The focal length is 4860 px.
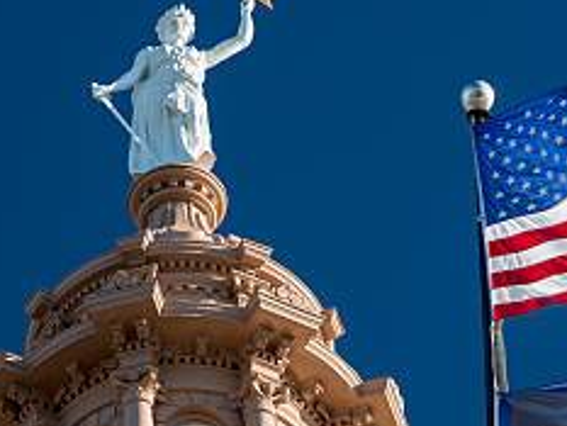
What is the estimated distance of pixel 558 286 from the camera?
41052 millimetres

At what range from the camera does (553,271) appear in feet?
135

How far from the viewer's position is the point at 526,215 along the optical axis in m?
41.4

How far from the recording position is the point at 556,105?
42766 millimetres

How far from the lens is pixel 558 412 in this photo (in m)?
38.8

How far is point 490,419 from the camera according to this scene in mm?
38016

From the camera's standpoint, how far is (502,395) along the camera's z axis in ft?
127
